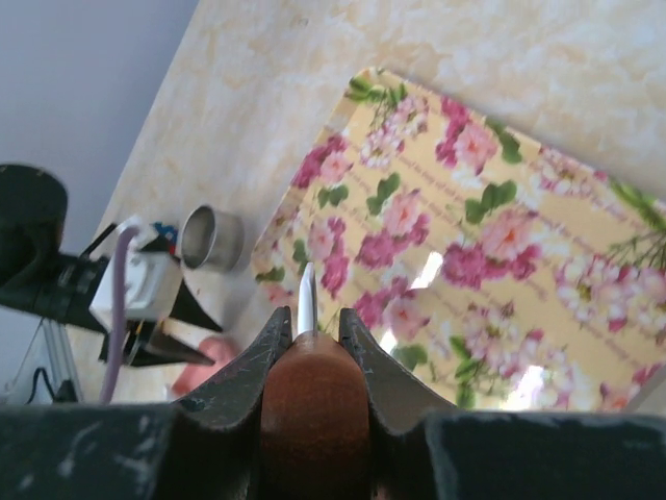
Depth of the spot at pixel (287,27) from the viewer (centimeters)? It's roughly 49.1 cm from the lens.
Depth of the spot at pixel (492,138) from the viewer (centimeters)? It's roughly 29.5 cm from the lens.
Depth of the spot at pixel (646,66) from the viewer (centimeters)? It's roughly 24.7 cm from the lens.
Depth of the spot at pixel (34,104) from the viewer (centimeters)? It's roughly 66.4 cm from the lens.
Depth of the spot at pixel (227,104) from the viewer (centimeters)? It's roughly 54.8 cm from the lens.
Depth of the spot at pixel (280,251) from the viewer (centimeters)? It's roughly 42.5 cm from the lens.
